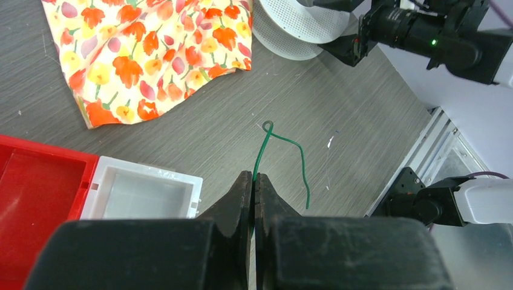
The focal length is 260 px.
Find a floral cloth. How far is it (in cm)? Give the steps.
Position in the image: (144, 48)
Edges: (61, 64), (250, 64)
Size in pixels = 250 - 61 = 189 px
True size ≈ 27.5 cm
Distance = focal length · true size / size in pixels = 260 · 27.5 / 189 = 37.8 cm
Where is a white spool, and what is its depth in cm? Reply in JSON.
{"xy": [316, 24], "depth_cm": 46.6}
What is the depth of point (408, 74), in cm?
62.7
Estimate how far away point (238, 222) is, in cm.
7.8
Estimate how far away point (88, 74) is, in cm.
34.2
